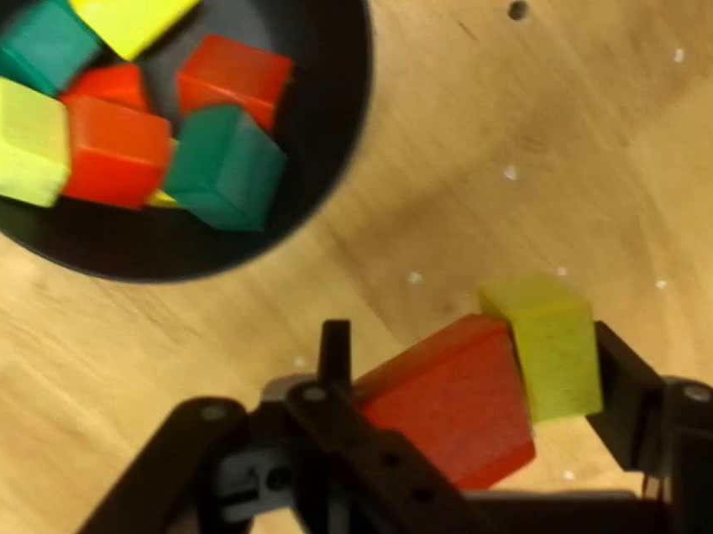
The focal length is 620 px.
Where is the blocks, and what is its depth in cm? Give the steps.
Location: (114, 156)
Edge pixels: (101, 204), (120, 103)
Apparent span = √((120 − 101)² + (204 − 103)²) = 103 px
True span ≈ 4.4 cm
Distance = focal length × true span ÷ apparent span = 620 × 4.4 ÷ 103 = 26.5 cm
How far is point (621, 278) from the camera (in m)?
0.34
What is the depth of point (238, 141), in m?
0.25
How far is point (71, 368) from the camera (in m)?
0.32
